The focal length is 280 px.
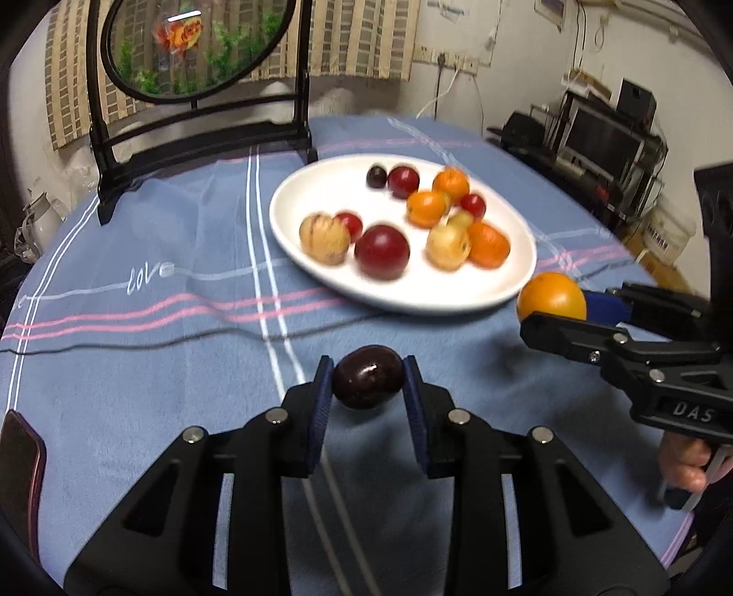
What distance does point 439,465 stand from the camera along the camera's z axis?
0.065 metres

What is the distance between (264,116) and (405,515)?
1.157 meters

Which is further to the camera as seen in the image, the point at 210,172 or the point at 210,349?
the point at 210,172

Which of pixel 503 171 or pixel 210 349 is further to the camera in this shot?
pixel 503 171

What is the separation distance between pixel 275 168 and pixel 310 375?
329mm

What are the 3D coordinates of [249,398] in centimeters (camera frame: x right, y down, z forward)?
(-6.9, 6.3, 14.8)

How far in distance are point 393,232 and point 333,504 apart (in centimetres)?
17.7

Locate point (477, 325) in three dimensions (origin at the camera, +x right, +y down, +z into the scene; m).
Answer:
(0.082, 0.026, 0.197)

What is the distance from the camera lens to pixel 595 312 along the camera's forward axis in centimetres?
11.9

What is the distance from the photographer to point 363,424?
14.7cm

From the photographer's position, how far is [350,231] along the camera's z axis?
229mm

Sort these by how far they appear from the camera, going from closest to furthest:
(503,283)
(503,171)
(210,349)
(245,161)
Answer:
(210,349), (503,283), (245,161), (503,171)

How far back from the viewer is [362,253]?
19.8 cm

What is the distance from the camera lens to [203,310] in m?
0.176

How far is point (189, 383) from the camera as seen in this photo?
0.480ft

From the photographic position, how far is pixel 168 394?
13.9 centimetres

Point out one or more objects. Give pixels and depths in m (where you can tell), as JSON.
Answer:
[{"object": "counter", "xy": [138, 367], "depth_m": 0.145}, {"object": "framed fish screen", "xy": [197, 46]}, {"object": "dark plum", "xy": [368, 377], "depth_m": 0.102}]

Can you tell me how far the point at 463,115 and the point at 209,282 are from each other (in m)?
1.330
